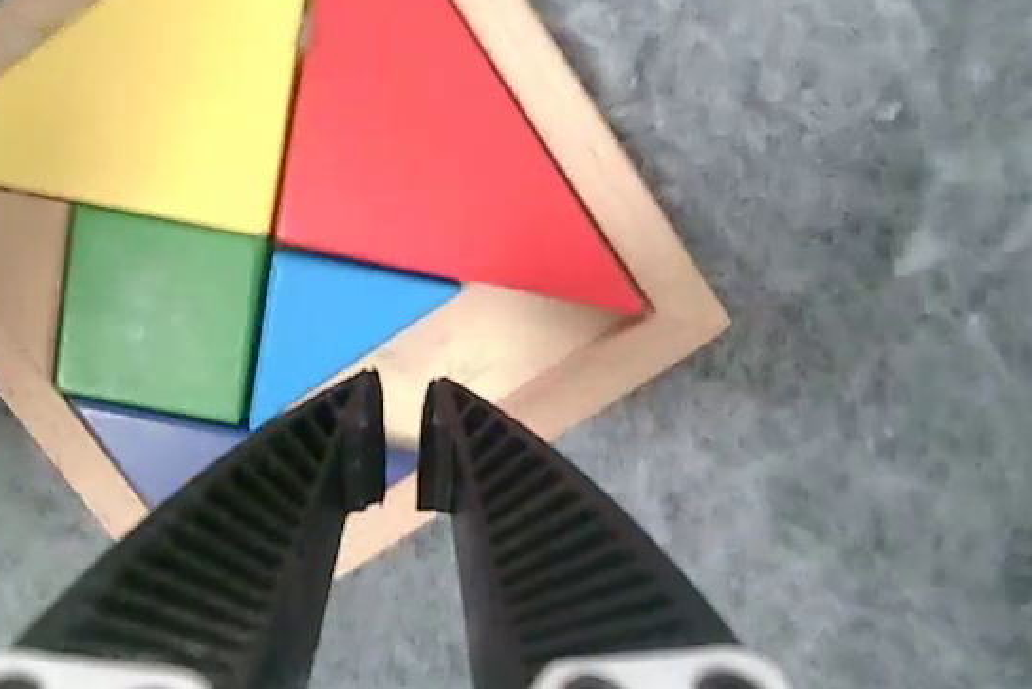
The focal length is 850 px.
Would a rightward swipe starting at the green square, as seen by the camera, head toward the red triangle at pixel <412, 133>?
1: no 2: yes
2

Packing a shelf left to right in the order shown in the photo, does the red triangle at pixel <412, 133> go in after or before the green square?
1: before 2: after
2

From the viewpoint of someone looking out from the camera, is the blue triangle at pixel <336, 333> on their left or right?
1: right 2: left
2

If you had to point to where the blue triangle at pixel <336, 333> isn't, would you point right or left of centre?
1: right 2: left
1

